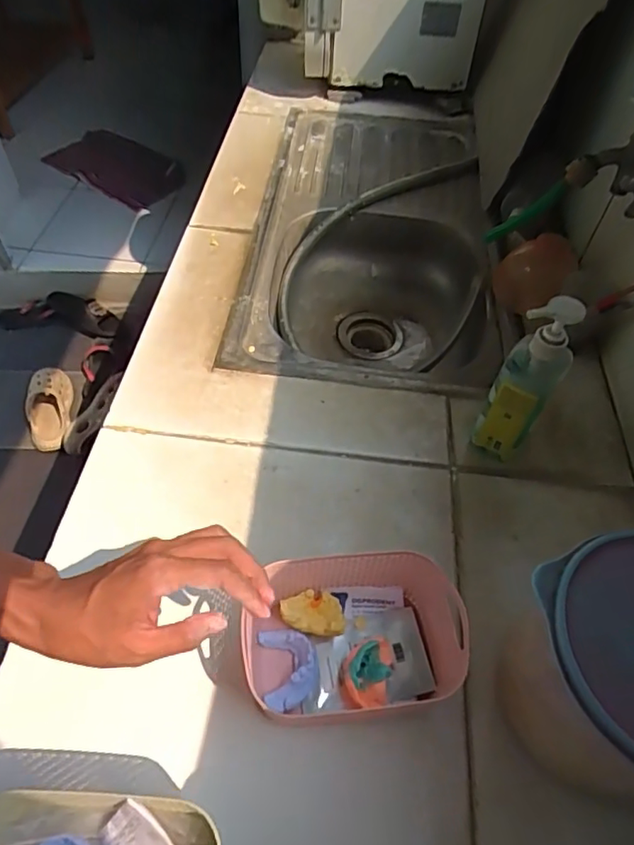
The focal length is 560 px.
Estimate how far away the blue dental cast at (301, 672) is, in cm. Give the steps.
Edge pixels: (286, 629), (286, 713)
Actual span ≈ 7.1 cm
Span in pixels = 713 − 629 = 84 px
Depth = focal length × actual span / span in pixels = 560 × 7.1 / 84 = 47.3 cm
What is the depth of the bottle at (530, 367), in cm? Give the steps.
Edge pixels: (568, 295), (491, 454)
Actual span ≈ 18.1 cm
Span in pixels = √((568 − 491)² + (454 − 295)²) = 177 px
Depth = focal length × actual span / span in pixels = 560 × 18.1 / 177 = 57.3 cm
